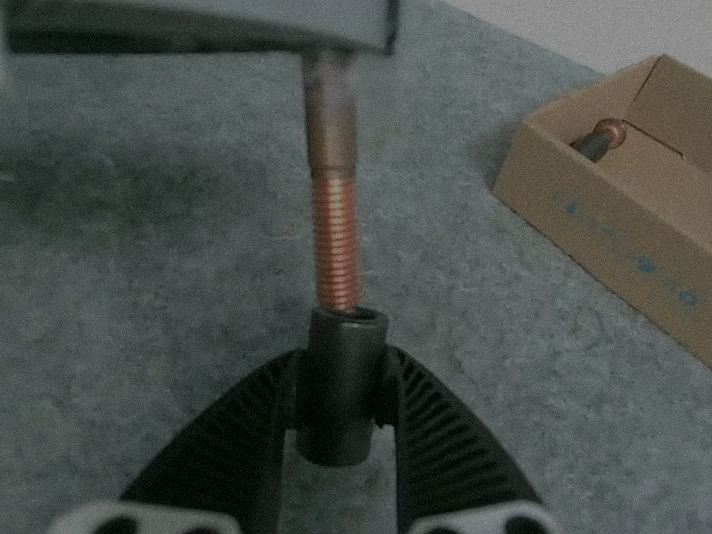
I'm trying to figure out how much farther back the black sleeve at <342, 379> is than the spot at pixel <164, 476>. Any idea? 0.036 m
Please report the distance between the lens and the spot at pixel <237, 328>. 0.208 m
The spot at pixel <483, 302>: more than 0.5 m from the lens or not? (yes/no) no
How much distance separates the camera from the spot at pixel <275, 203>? 0.255 m
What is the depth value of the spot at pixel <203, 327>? 0.206 m
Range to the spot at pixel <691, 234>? 0.215 m
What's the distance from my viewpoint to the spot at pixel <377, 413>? 0.123 m
